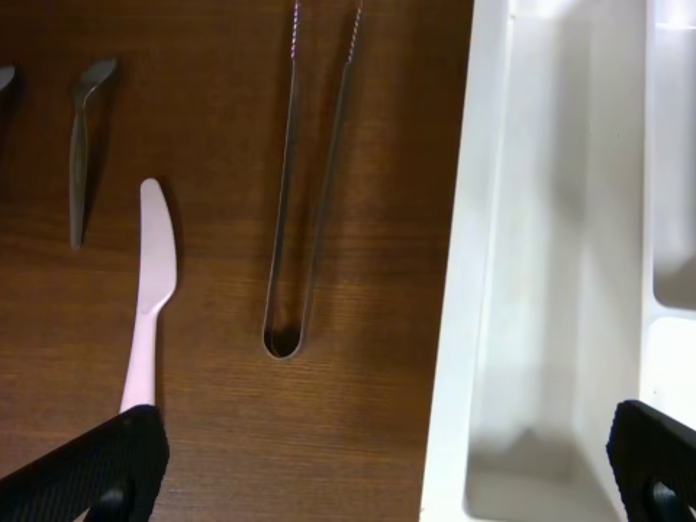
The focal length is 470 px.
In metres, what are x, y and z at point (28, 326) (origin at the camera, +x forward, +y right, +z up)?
(0.291, -0.186, -0.039)

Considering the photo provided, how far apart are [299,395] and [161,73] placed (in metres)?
0.225

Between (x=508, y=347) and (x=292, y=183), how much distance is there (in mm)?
158

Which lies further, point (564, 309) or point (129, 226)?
point (129, 226)

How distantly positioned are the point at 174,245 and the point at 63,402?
106 millimetres

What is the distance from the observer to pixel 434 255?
269 millimetres

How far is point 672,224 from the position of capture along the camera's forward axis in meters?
0.255

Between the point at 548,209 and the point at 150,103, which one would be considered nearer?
the point at 548,209

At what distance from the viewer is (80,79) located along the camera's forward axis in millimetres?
323

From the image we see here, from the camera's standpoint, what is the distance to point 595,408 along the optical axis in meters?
0.232

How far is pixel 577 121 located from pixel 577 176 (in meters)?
0.036

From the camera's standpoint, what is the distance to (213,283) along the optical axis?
28.2 cm

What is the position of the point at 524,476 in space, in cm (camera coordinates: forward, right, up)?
(23.5, 9.2, -11.2)

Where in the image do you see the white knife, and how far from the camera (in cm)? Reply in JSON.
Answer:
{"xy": [151, 290], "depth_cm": 28.4}

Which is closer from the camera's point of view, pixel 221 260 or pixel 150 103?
pixel 221 260

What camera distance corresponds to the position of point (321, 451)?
0.254 metres

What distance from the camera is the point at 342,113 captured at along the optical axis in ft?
0.971

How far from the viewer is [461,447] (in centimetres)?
19.5
